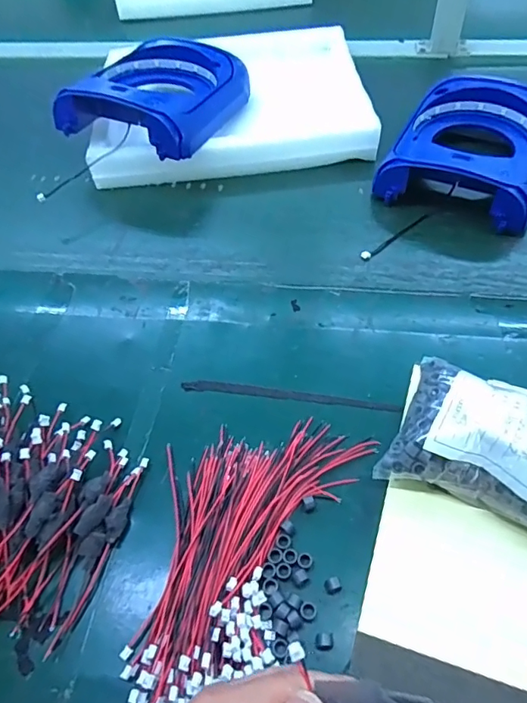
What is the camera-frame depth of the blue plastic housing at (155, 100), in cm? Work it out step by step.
Edge pixels: (63, 88), (220, 128)
Real size across the line of sight ~ 19.8 cm
Size in pixels = sqrt((220 - 63)**2 + (128 - 88)**2) = 162 px
Focal length ~ 490 px
Distance = focal length * real size / size in pixels = 490 * 19.8 / 162 = 59.9 cm
